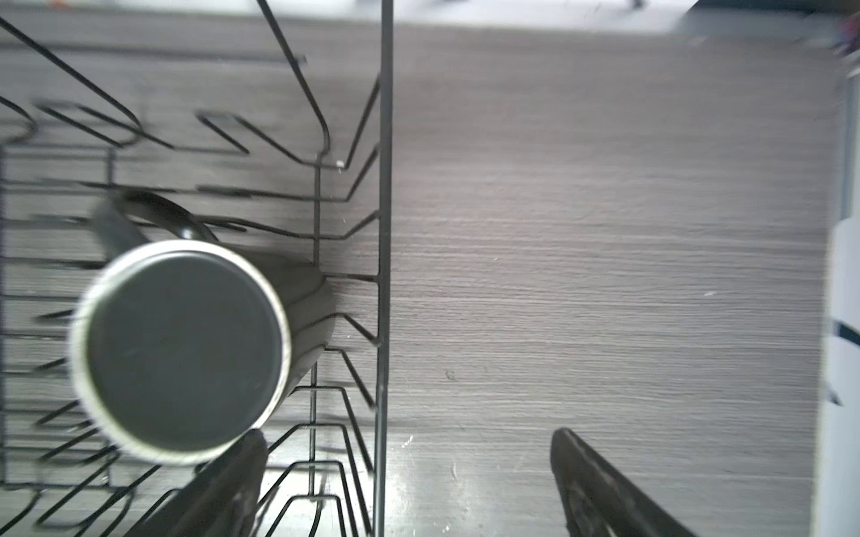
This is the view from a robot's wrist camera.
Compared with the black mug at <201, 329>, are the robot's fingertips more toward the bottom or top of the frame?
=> Bottom
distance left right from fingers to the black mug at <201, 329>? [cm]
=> Left by 8.5 centimetres
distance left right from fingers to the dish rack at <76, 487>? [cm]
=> Left by 26.4 centimetres
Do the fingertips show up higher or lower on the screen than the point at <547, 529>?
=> Higher
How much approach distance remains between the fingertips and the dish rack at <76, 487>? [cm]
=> Around 7.4 centimetres
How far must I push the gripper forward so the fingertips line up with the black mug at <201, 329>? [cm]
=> Around 3.4 centimetres
